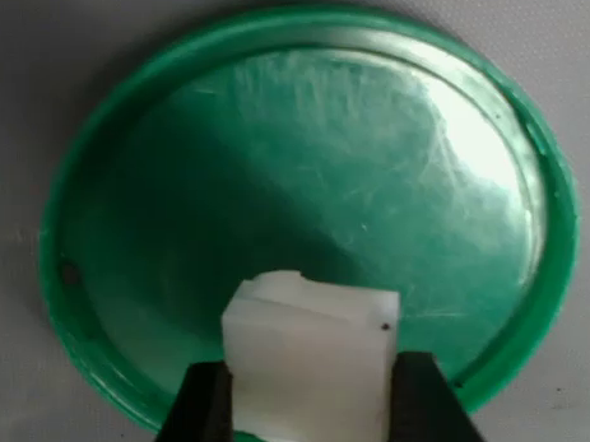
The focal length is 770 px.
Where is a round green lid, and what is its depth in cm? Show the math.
Pixel: (306, 206)
Opposite edges: (40, 227), (575, 197)
Size in the image = sqrt((575 - 40)^2 + (227 - 197)^2) = 536 px
Real size ≈ 8.6 cm
Distance = focal length * real size / size in the image = 770 * 8.6 / 536 = 12.4 cm
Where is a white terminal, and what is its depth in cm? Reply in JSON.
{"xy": [311, 381], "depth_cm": 11.7}
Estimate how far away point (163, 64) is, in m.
0.110
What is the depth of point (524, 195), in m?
0.127
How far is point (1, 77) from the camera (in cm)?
11.5
